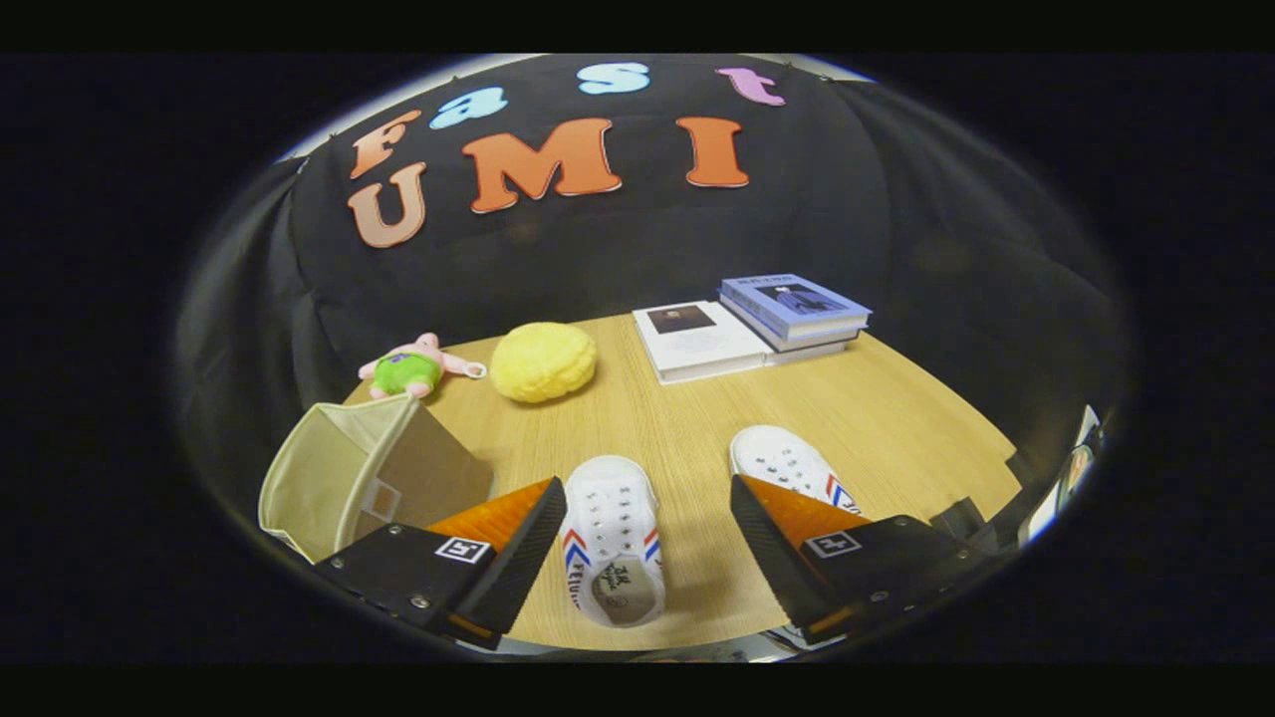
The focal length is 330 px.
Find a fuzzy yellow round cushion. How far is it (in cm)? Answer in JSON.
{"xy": [546, 352], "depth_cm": 41.4}
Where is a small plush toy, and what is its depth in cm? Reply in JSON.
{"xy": [409, 369], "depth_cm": 45.6}
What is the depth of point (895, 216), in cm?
75.9
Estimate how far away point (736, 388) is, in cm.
43.2
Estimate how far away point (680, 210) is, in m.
0.728
